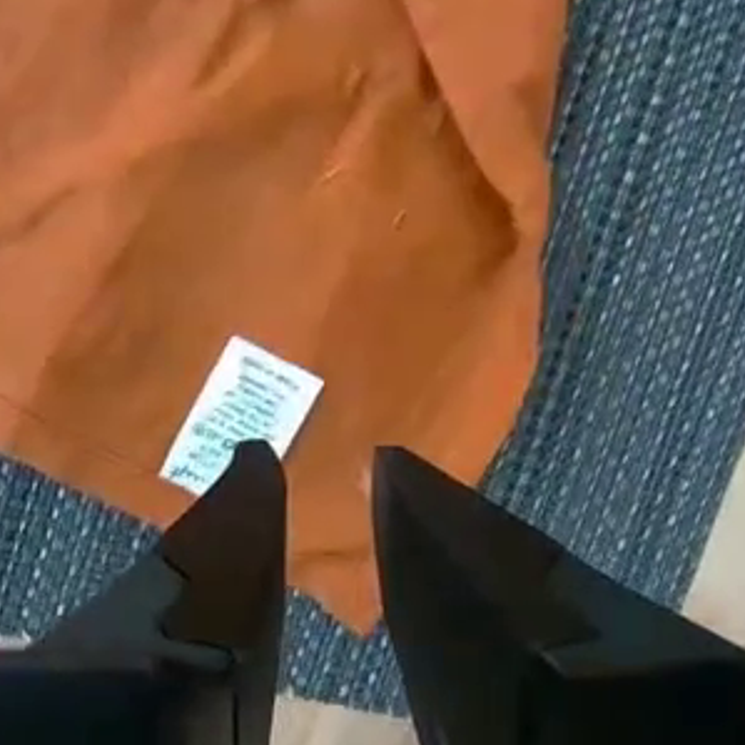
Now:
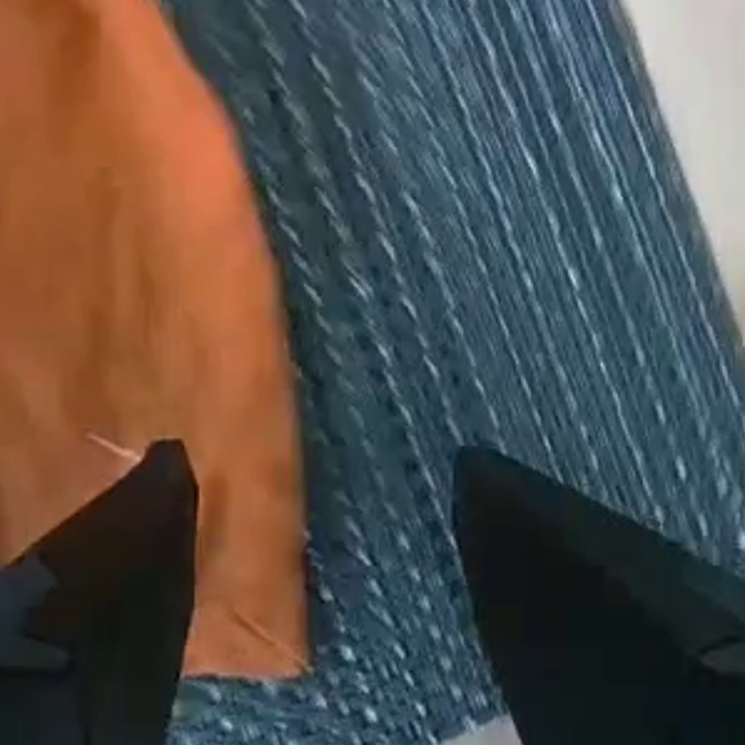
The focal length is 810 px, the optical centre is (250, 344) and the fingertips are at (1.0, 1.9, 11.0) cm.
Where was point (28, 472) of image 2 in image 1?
[317, 451]
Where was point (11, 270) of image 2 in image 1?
[387, 360]
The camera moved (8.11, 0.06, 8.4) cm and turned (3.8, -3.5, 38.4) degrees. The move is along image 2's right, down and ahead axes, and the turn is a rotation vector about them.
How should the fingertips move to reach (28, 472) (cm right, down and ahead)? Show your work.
Match in image 1: (317, 451)
Lens distortion: small
Without the rotation = (317, 451) rotated by (-3.8, 3.5, -38.4) degrees = (435, 421)
Disparity in x = 435 - 28 = 407 px
Pixels from centre = 435 - 250 = 185 px
Depth = (focal length · move right - pixels from centre · move ahead) / disparity = (810 · 8.11 - 185 · 8.4) / 407 = (6569.1 - 1554) / 407 = 5015.1 / 407 = 12.3 cm
Right of the camera = (x - centre x) · depth / focal length = (28 - 250) · 12.3 / 810 = -3.4 cm
Down from the camera = (y - centre y) · depth / focal length = (472 - 344) · 12.3 / 810 = 1.9 cm
Offset = (right, down, depth) - fingertips = (-3.4, 1.9, 12.3) - (1.0, 1.9, 11.0) = (-4.4, 0.0, 1.3) cm
Between the fingers? maybe
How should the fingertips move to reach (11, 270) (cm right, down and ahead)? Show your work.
Match in image 1: (387, 360)
Lens distortion: small
Without the rotation = (387, 360) rotated by (-3.8, 3.5, -38.4) degrees = (432, 305)
Disparity in x = 432 - 11 = 421 px
Pixels from centre = 432 - 250 = 182 px
Depth = (focal length · move right - pixels from centre · move ahead) / disparity = (810 · 8.11 - 182 · 8.4) / 421 = (6569.1 - 1528.8) / 421 = 5040.3 / 421 = 12.0 cm
Right of the camera = (x - centre x) · depth / focal length = (11 - 250) · 12.0 / 810 = -3.5 cm
Down from the camera = (y - centre y) · depth / focal length = (270 - 344) · 12.0 / 810 = -1.1 cm
Offset = (right, down, depth) - fingertips = (-3.5, -1.1, 12.0) - (1.0, 1.9, 11.0) = (-4.5, -3.0, 1.0) cm
Between the fingers? no
